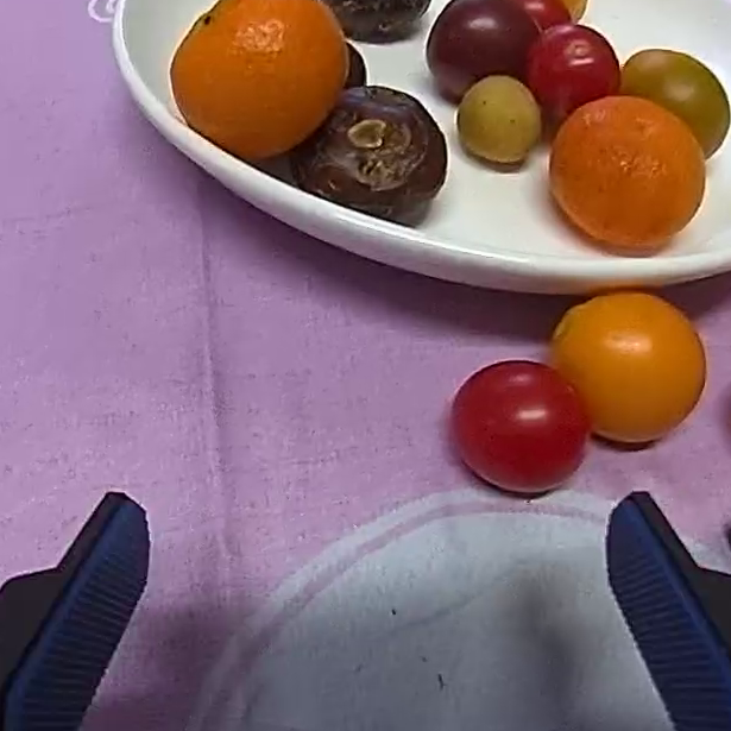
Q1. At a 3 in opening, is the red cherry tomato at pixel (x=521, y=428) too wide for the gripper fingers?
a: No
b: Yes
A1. a

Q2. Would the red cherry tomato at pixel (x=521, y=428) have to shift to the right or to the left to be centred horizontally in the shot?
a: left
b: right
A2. a

